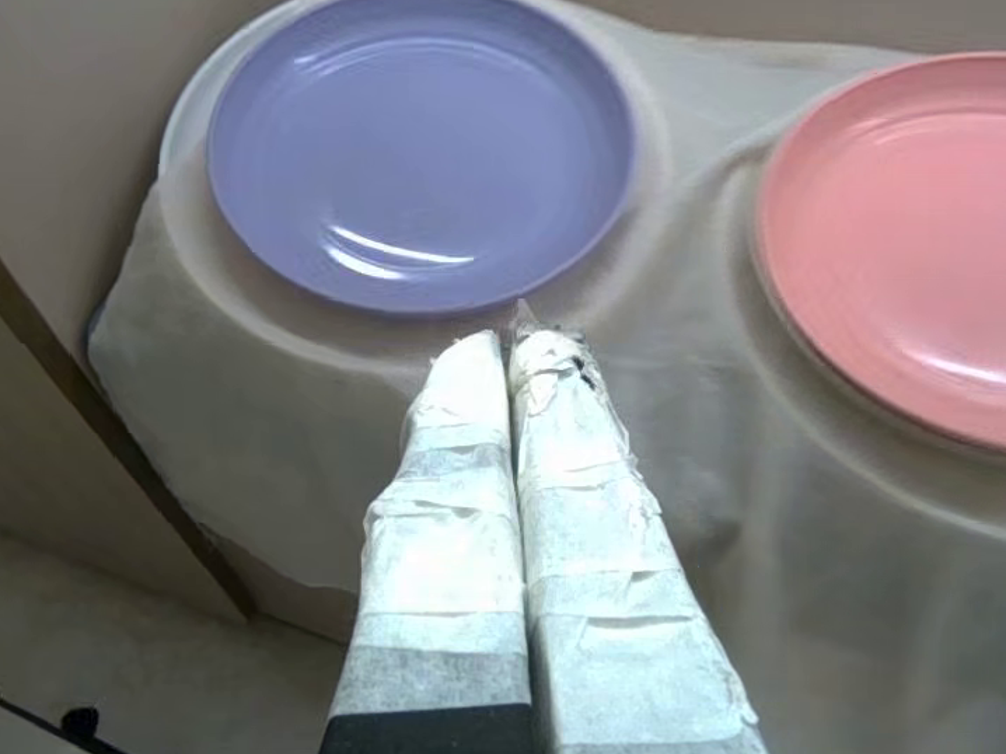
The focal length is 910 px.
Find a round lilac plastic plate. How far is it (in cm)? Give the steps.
Position in the image: (422, 143)
Edge pixels: (212, 194), (630, 93)
Apparent size = √((630 − 212)² + (194 − 93)²) = 430 px
Actual size ≈ 20.2 cm
Depth = focal length × actual size / apparent size = 910 × 20.2 / 430 = 42.7 cm
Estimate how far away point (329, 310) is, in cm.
39.8
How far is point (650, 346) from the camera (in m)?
0.390
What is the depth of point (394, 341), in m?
0.391
